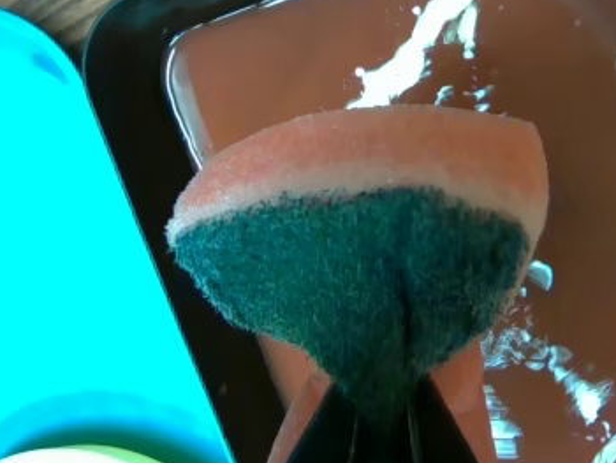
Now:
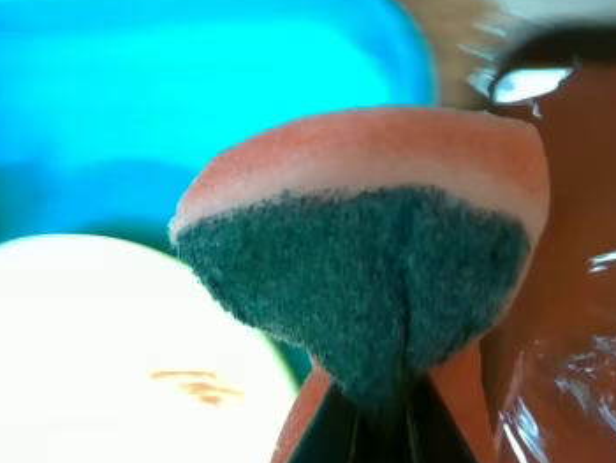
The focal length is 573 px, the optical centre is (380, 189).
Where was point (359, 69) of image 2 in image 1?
[40, 90]
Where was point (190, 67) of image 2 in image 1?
out of view
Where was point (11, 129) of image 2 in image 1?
out of view
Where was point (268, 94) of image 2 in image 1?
out of view
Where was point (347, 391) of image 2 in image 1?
on the gripper
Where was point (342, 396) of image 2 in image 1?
on the gripper
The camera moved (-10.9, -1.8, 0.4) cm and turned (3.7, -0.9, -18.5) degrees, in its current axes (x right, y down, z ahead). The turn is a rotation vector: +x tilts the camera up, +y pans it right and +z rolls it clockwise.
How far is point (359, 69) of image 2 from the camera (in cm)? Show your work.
Same point in image 1: (40, 90)
Lens distortion: small
Without the rotation = (40, 90) rotated by (-3.7, 0.9, 18.5) degrees = (99, 29)
Disparity in x = 99 - 359 = -260 px
Pixels from centre = 99 - 380 = -281 px
Depth = (focal length · move right - pixels from centre · move ahead) / disparity = (573 · (-10.9) - (-281) · 0.4) / (-260) = (-6245.7 - (-112.4)) / (-260) = -6133.3 / (-260) = 23.6 cm
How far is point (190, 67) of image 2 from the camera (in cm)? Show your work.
Same point in image 1: out of view, so can't triangulate
Depth by eye ≈ 24.8 cm
